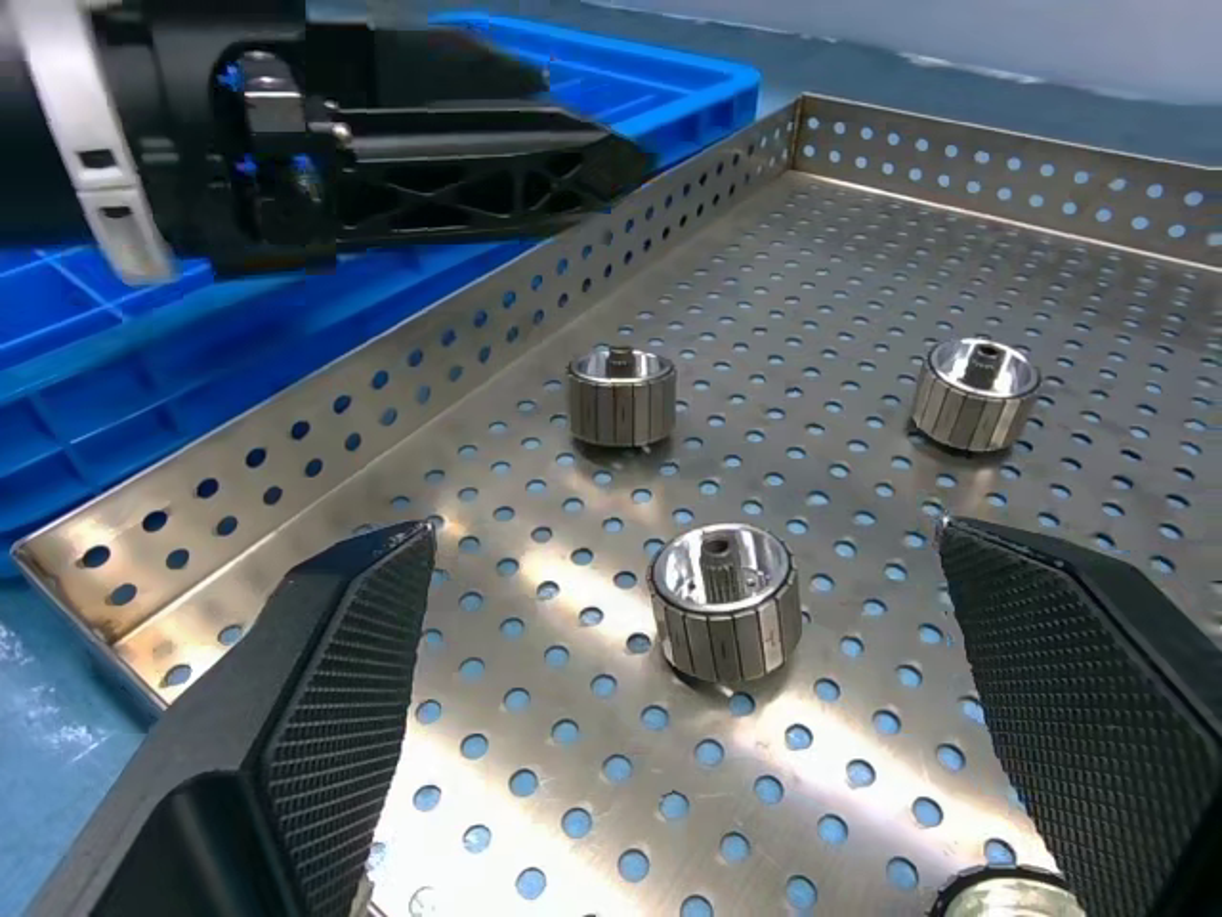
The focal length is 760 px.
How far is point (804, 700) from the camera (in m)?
0.19
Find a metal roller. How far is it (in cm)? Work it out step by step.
Pixel: (722, 581)
Endpoints: (655, 616), (796, 590)
Span in the image = sqrt((796 - 655)**2 + (616 - 590)**2) = 143 px
Physical span ~ 3.4 cm
Depth = focal length * physical span / span in the image = 760 * 3.4 / 143 = 18.1 cm
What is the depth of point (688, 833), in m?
0.16
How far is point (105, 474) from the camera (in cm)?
21.6
